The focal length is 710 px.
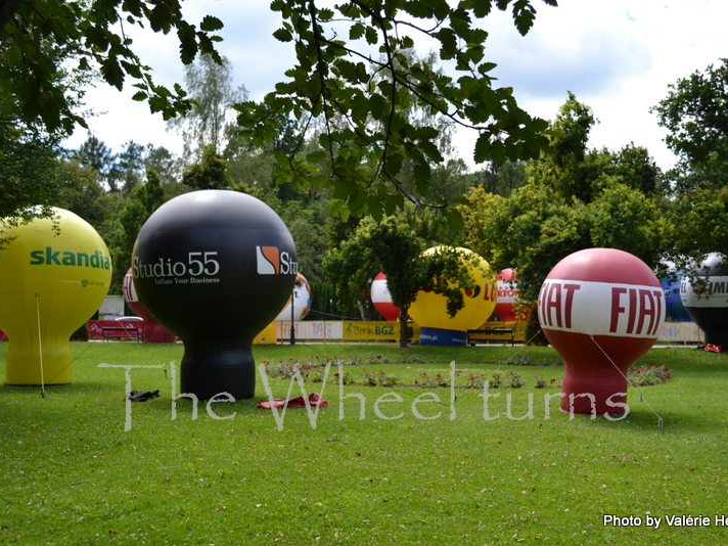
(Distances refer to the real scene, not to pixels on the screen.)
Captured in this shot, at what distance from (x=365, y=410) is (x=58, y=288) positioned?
24.0 feet

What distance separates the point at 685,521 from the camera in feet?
21.4

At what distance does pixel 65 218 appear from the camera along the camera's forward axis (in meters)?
16.2

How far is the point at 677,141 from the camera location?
2727 centimetres

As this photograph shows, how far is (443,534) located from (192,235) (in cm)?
819

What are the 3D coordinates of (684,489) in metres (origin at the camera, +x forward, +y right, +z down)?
(7.57, 3.44, 2.32)

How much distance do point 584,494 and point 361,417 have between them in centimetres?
531

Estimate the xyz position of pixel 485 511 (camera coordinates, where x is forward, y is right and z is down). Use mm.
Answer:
(6709, 1149, 2264)

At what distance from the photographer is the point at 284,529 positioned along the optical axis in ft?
20.3

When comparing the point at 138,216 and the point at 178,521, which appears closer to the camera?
the point at 178,521

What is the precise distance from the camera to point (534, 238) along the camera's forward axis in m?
26.0

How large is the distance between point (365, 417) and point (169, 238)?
4785 mm

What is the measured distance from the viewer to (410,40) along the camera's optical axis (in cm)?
484

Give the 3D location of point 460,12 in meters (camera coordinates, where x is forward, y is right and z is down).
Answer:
(4.21, 0.57, -1.55)

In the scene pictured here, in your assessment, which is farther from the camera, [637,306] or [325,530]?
[637,306]

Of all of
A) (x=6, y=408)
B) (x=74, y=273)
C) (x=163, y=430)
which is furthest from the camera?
(x=74, y=273)

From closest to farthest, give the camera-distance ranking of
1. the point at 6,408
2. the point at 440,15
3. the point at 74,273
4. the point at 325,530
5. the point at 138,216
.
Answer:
the point at 440,15
the point at 325,530
the point at 6,408
the point at 74,273
the point at 138,216

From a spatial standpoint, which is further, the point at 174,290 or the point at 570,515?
the point at 174,290

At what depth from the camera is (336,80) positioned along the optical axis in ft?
18.7

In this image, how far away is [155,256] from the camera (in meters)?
12.9

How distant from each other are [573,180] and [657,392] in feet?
47.4

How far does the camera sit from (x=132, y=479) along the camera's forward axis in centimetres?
773

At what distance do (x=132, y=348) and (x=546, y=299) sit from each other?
69.0 feet
